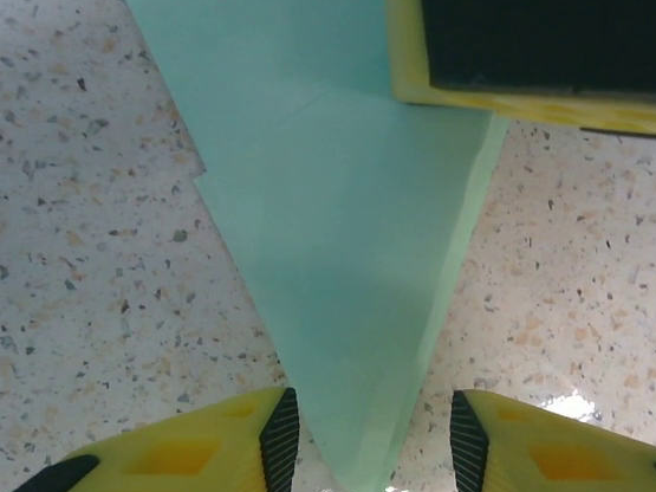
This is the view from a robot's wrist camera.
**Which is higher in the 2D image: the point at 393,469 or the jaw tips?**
the jaw tips

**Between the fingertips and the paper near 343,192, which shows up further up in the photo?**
the paper near 343,192

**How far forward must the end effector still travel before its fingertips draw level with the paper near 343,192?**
1.9 inches

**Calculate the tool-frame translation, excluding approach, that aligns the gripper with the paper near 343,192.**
left 0.4 inches / up 1.1 inches

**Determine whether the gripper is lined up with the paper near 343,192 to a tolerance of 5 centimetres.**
yes

